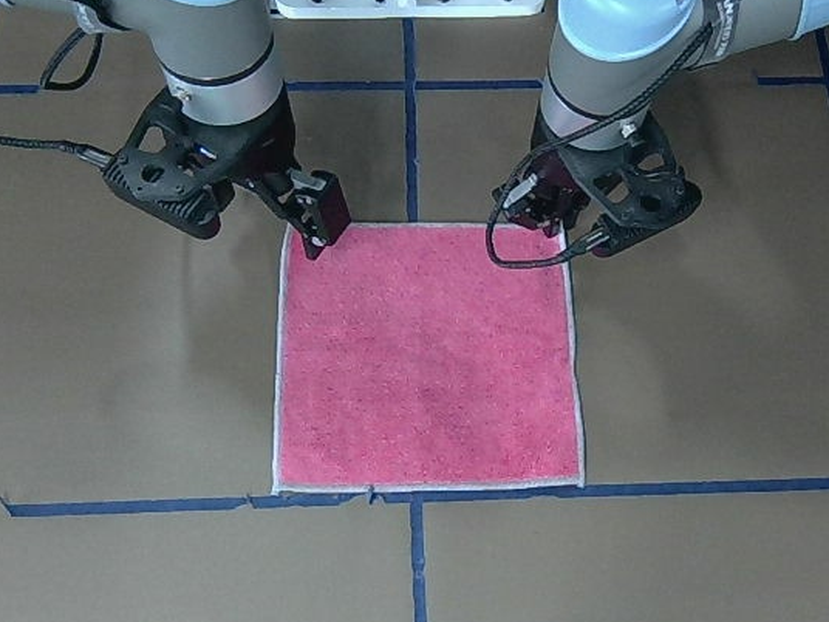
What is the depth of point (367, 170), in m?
0.959
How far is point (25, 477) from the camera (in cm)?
82.3
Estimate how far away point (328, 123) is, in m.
0.974
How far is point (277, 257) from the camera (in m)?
0.914
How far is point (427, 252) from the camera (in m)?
0.917
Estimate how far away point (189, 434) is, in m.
0.845
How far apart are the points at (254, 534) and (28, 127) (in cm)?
43.9
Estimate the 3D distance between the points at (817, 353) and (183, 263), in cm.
54.0
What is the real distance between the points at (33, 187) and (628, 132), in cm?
52.7
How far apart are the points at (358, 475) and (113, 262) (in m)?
0.288
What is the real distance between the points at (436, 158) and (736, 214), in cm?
27.3
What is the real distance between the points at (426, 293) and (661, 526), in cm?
27.2
